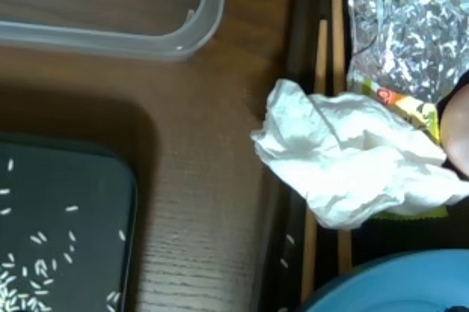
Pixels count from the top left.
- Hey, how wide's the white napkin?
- 0.063 m
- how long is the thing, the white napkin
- 0.097 m
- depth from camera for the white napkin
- 0.245 m
